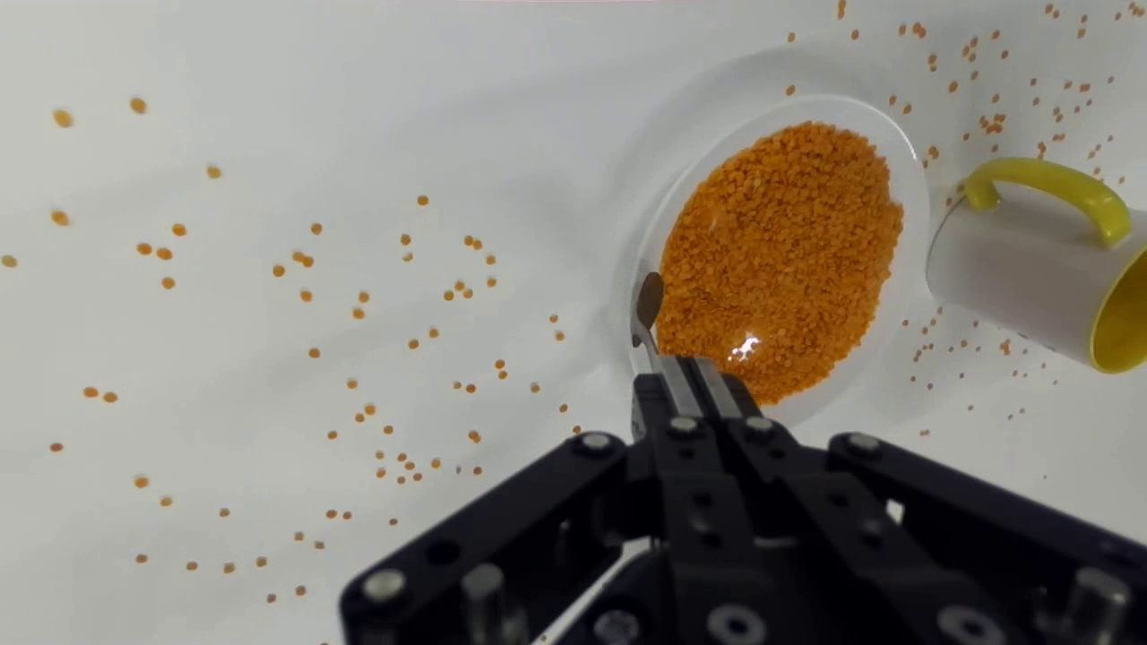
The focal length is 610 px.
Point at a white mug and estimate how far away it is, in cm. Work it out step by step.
Pixel: (1021, 259)
Opposite edges: (1023, 336), (1094, 179)
Span in pixels = sqrt((1094 - 1023)^2 + (336 - 179)^2) = 172 px
Actual span ≈ 8.8 cm
Depth = focal length * actual span / span in pixels = 610 * 8.8 / 172 = 31.2 cm
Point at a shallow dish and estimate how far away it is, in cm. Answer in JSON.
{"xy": [912, 247], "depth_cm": 33.6}
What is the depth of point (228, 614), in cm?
29.4
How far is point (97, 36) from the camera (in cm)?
19.4
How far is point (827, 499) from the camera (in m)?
0.097
